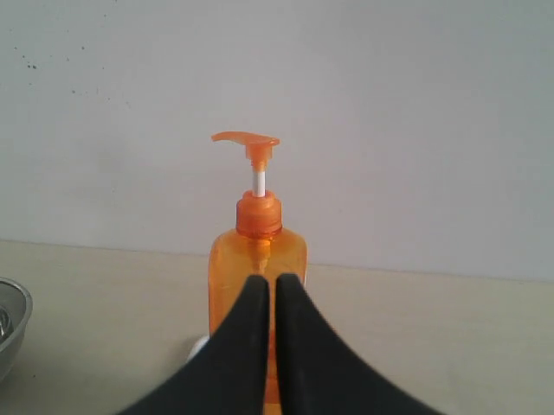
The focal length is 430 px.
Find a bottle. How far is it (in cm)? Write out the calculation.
Location: (262, 248)
Endpoints: (208, 271), (304, 274)
Span in pixels = √((304 − 208)² + (274 − 271)²) = 96 px
Physical span ≈ 7.2 cm
Depth = focal length × physical span / span in pixels = 430 × 7.2 / 96 = 32.2 cm
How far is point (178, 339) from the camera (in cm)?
54.3
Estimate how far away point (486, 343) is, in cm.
52.9
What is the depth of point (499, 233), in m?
0.64
